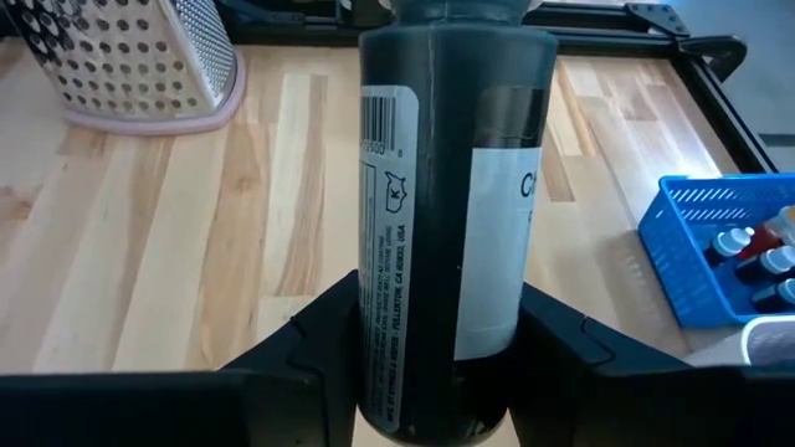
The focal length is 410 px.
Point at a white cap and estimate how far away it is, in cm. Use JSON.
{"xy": [733, 241], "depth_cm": 30.2}
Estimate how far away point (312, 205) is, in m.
0.331
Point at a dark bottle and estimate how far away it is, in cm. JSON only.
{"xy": [456, 66], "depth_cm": 5.8}
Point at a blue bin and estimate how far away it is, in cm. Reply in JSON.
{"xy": [699, 206], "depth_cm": 32.8}
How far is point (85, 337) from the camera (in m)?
0.263
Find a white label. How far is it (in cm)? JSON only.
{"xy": [503, 175], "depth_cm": 6.3}
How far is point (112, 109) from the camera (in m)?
0.334
